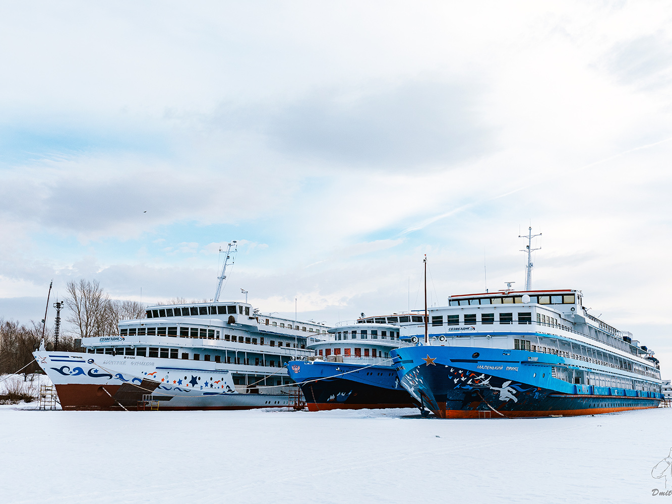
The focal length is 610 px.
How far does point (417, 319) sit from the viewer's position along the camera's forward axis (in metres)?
49.3

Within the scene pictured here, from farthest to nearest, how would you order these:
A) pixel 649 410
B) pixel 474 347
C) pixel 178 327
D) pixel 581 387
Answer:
pixel 649 410
pixel 178 327
pixel 581 387
pixel 474 347

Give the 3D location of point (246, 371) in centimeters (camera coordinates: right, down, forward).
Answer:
(-753, 1005, 5097)

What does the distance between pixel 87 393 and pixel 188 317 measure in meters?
11.5

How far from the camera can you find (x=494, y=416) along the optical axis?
35091mm

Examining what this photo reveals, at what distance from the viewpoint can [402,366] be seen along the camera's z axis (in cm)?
3608

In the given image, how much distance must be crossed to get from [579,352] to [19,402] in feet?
170

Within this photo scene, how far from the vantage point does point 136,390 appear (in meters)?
42.9

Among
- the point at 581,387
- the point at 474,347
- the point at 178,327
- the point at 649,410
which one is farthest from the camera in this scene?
the point at 649,410

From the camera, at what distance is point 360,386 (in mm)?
45276

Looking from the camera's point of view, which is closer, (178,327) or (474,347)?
(474,347)

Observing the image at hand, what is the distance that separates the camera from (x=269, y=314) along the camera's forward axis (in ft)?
182

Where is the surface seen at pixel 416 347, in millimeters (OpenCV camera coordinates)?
(4471, 5294, 33796)

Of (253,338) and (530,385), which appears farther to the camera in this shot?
(253,338)

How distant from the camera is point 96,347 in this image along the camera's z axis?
4654 centimetres

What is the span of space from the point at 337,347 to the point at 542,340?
16585mm

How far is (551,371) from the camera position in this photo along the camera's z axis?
36919 millimetres

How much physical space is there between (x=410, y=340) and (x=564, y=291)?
1338 centimetres

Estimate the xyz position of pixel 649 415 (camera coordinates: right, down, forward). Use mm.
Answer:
(24673, 12865, 47626)

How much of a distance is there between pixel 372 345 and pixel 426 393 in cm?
1342

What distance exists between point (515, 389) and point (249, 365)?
2498cm

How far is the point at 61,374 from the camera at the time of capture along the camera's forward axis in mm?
40978

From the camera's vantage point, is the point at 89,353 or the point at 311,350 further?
the point at 311,350
